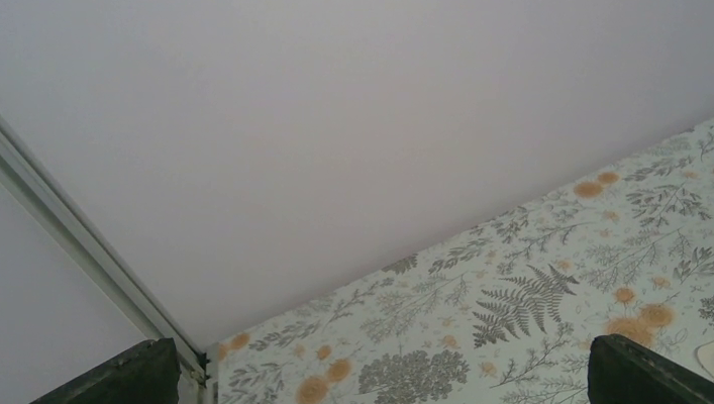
(1) From the surface at 604,117, how far is the surface at 160,249?
Solution: 67.0cm
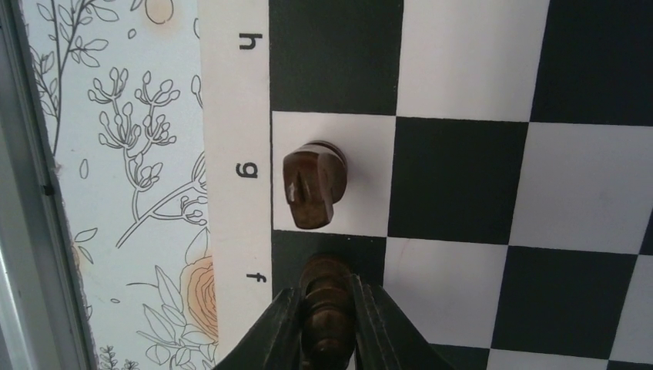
(2) From the surface at 47,73, how far is the surface at 614,250?
Solution: 18.4cm
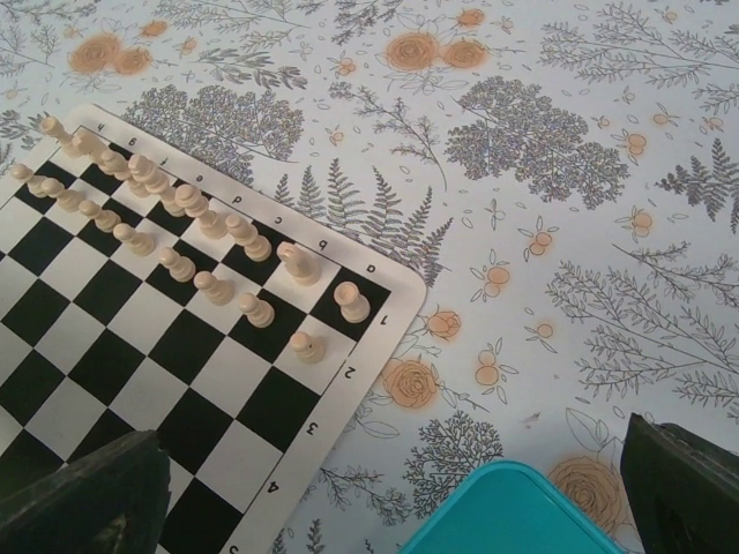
(3) From the surface at 6,170, how far is the surface at 142,322?
Solution: 19.9cm
